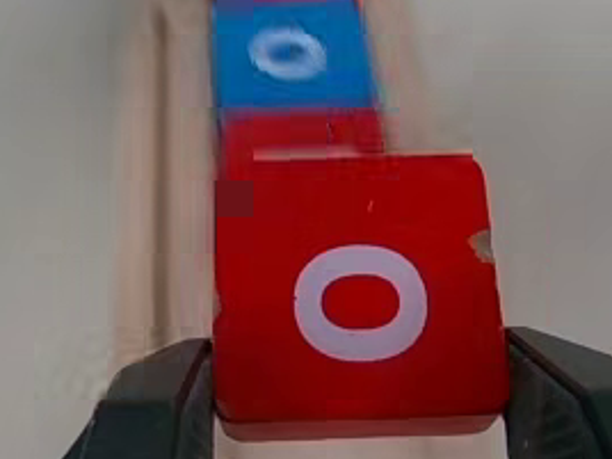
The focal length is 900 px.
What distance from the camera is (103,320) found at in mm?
170

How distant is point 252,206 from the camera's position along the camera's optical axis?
10.6cm

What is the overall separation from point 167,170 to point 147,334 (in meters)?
0.035

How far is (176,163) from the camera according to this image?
0.599ft

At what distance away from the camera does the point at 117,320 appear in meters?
0.169

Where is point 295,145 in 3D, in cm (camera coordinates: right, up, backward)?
(-0.2, 1.5, -16.4)

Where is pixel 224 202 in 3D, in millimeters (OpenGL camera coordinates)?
(-10, 3, -107)

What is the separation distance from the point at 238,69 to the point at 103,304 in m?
0.052

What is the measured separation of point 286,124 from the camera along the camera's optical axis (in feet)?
0.549

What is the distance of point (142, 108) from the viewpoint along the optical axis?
0.195m

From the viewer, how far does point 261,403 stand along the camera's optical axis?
9.4cm

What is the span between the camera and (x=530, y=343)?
0.094 meters

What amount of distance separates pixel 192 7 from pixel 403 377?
0.136 metres

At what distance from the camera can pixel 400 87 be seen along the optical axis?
0.199 m

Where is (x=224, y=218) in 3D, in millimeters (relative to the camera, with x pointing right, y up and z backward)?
(-9, 1, -106)
